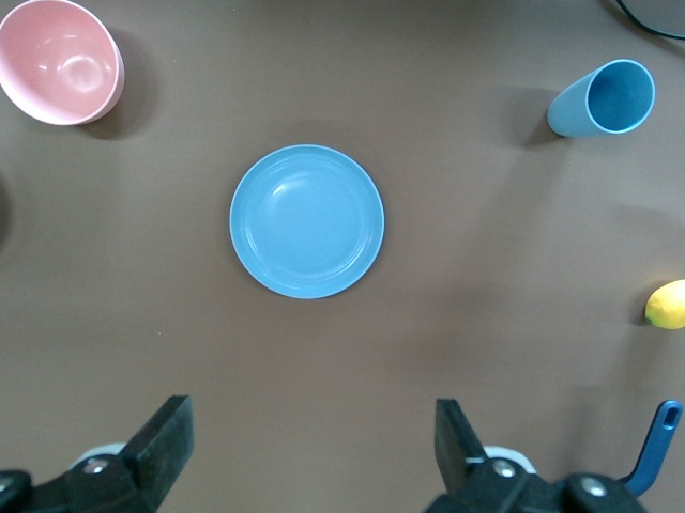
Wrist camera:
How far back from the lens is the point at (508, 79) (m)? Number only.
0.543
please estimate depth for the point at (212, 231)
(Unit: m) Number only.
0.554
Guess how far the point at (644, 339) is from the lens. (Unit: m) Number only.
0.603
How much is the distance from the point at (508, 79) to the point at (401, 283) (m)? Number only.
0.306
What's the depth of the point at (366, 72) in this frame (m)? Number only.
0.534
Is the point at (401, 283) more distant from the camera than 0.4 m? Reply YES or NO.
YES
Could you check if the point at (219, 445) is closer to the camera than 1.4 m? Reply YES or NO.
YES
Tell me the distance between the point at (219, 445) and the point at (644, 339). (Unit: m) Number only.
0.640
